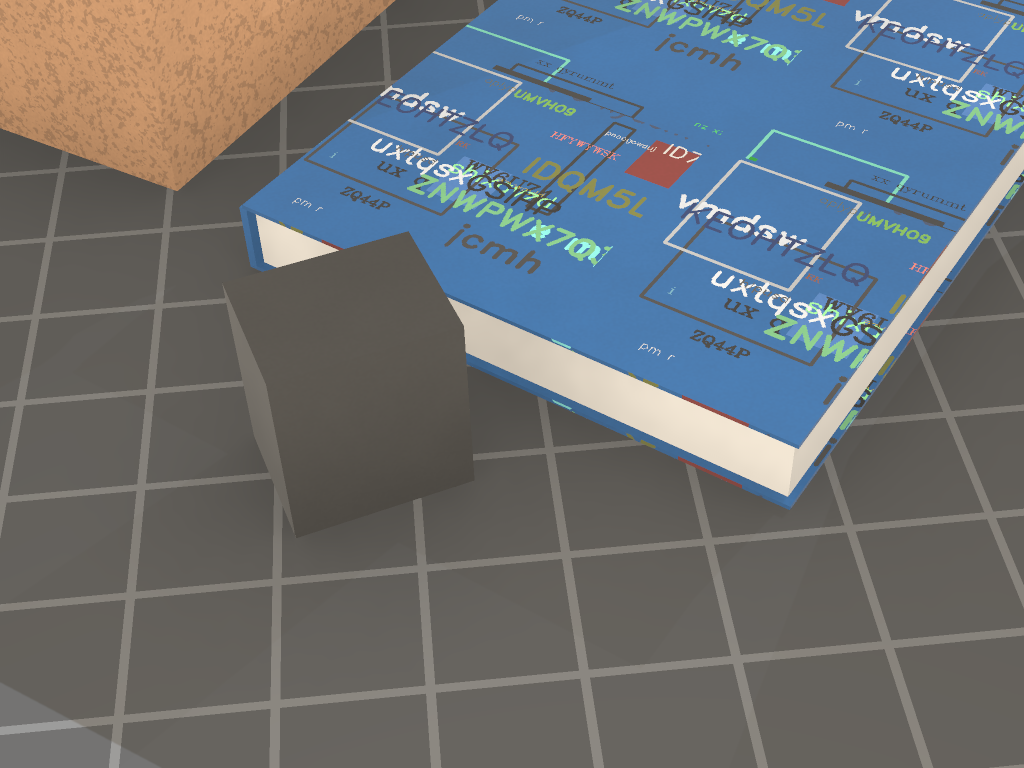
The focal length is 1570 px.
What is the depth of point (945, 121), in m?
0.355
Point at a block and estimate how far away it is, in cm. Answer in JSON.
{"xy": [353, 381], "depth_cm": 27.5}
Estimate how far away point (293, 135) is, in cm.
38.9
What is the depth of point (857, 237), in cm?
32.6
